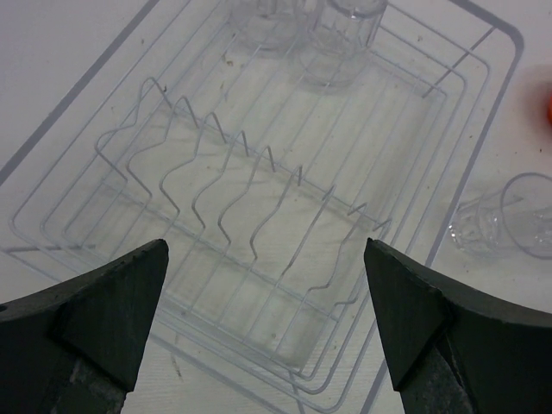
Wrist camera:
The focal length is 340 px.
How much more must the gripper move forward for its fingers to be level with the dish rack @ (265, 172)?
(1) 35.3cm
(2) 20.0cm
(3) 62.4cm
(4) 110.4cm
(2)
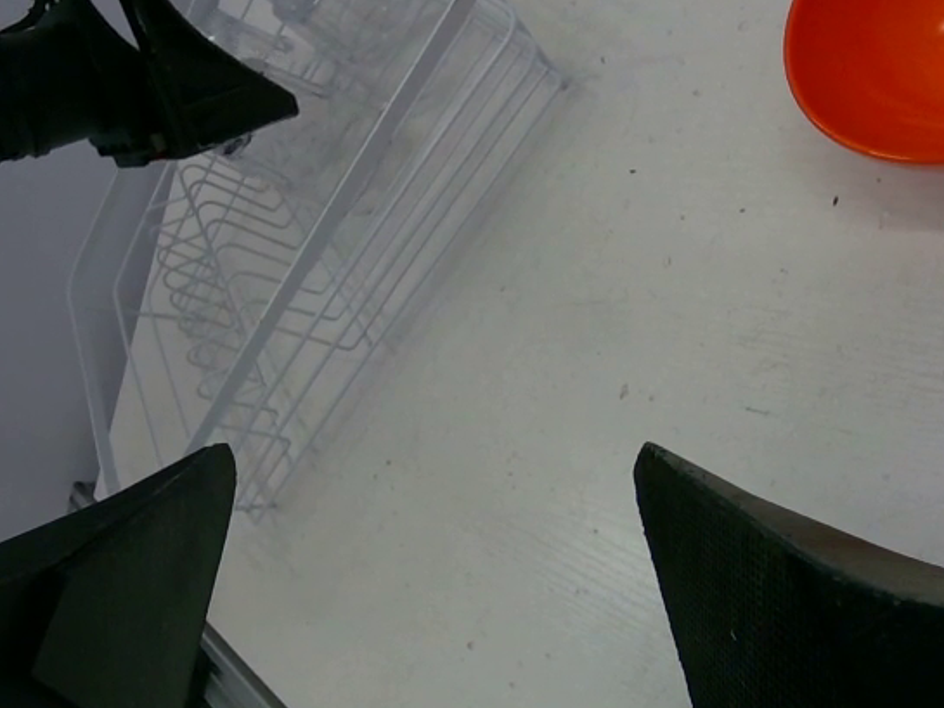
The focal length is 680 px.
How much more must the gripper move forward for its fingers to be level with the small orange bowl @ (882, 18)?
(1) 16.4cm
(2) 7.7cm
(1)
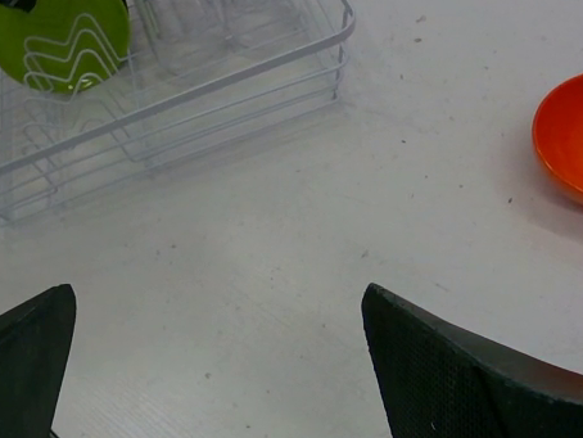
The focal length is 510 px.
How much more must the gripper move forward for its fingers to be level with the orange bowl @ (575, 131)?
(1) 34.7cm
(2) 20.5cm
(2)
